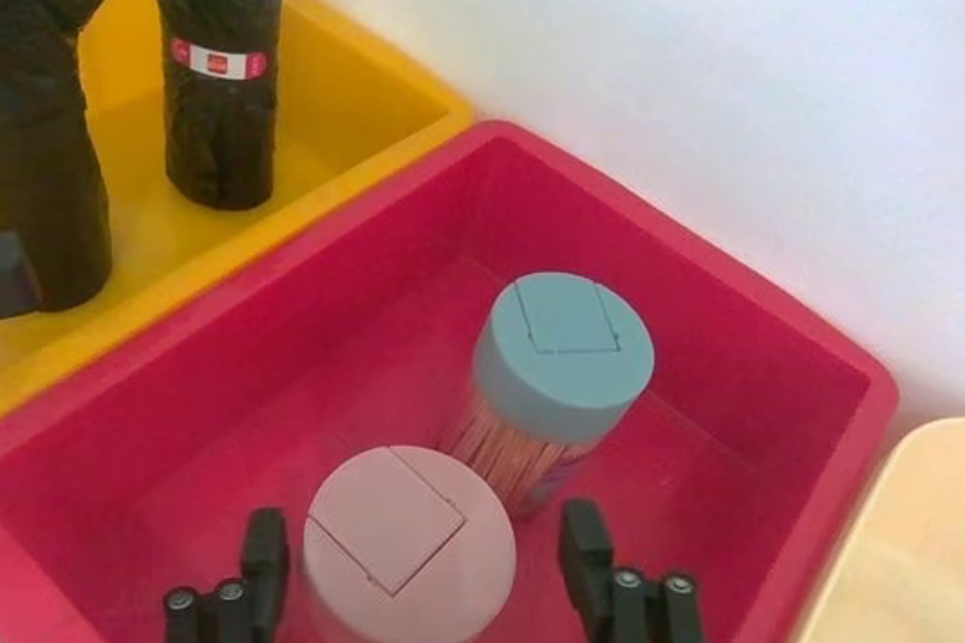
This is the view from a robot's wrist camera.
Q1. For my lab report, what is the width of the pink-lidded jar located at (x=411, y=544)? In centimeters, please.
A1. 4.8cm.

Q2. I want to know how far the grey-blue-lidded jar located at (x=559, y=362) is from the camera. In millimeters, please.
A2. 196mm.

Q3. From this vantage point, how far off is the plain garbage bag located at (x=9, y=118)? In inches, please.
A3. 8.0in.

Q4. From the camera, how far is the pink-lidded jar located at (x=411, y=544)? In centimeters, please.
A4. 15.8cm.

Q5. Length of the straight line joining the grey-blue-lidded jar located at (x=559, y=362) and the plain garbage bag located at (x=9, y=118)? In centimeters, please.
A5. 17.2cm.

